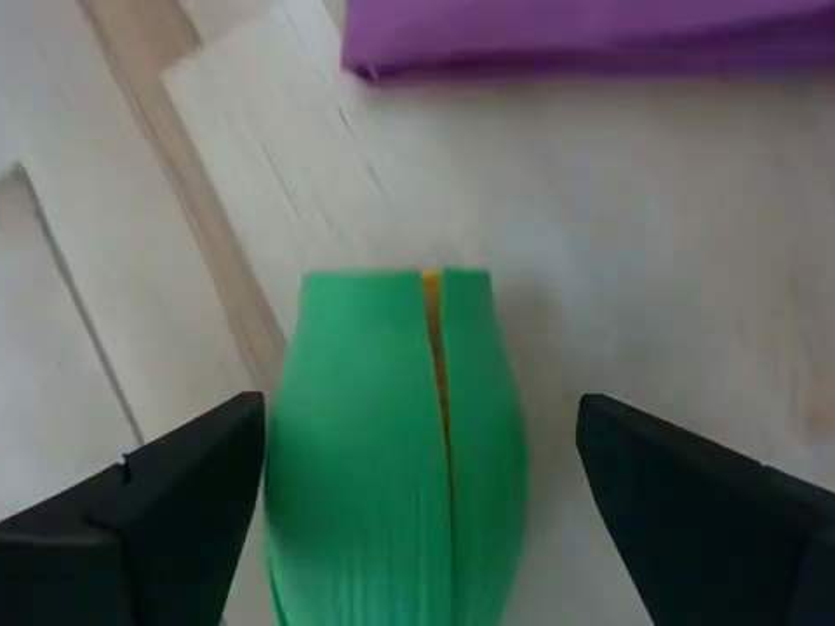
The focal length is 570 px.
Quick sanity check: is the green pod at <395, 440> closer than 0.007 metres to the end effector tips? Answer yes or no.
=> No.
